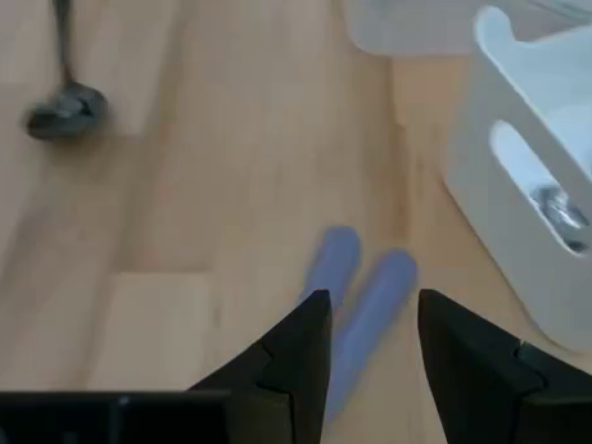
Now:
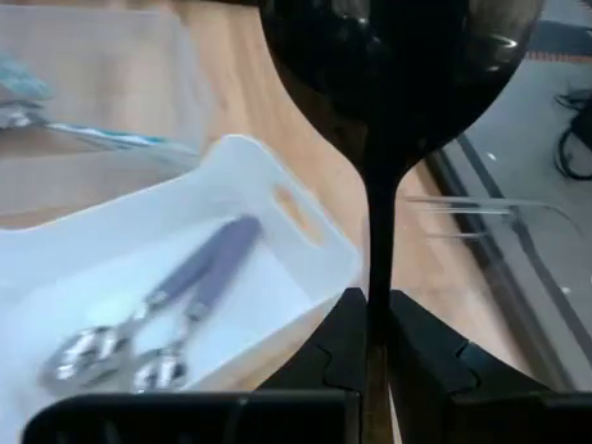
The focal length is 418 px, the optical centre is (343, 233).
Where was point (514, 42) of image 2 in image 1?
out of view
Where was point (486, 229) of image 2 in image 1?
out of view
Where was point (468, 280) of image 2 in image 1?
out of view
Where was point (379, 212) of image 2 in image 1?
moved
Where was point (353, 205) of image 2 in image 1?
out of view
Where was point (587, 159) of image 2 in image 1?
out of view
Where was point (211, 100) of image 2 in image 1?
out of view
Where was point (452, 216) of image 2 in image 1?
out of view
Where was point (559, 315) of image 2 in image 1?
out of view
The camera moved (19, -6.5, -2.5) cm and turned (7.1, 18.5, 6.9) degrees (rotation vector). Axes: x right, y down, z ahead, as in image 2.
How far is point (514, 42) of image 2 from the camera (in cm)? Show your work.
In image 1: out of view, so can't triangulate
Depth ≈ 7.4 cm
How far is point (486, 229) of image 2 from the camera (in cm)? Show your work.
In image 1: out of view, so can't triangulate
Depth ≈ 40.3 cm
